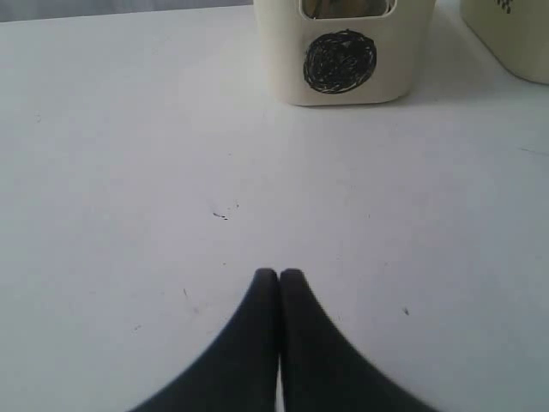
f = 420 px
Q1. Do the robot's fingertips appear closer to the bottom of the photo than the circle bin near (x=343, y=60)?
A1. Yes.

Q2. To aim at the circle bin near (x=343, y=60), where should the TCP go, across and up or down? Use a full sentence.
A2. To point right at the circle bin near (x=343, y=60), I need to shift 0.058 metres right and 0.046 metres up.

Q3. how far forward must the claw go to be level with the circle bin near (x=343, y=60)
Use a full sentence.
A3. Along the gripper's pointing direction, the circle bin near (x=343, y=60) lies ahead of the fingertips by 0.275 metres.

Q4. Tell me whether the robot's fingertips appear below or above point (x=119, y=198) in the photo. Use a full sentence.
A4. In the photo, the robot's fingertips are below point (x=119, y=198).

